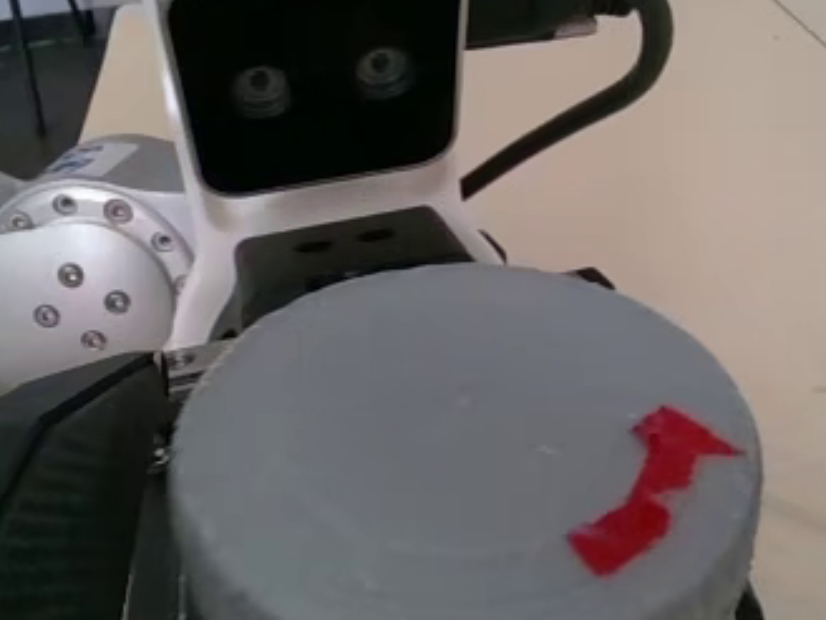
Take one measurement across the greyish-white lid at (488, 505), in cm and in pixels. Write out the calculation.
Physical size ≈ 4.3 cm
Edges: (175, 505), (756, 505)
Size in the image = 756 - 175 = 581 px
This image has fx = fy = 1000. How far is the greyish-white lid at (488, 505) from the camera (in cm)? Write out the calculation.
Depth = focal length × physical size / size in the image = 1000 × 4.3 / 581 = 7.4 cm
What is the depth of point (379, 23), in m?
0.136
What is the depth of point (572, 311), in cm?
9.0
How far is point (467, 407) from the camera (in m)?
0.080
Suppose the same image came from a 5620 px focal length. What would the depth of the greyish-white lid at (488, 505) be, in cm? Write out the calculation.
Depth = focal length × physical size / size in the image = 5620 × 4.3 / 581 = 41.6 cm
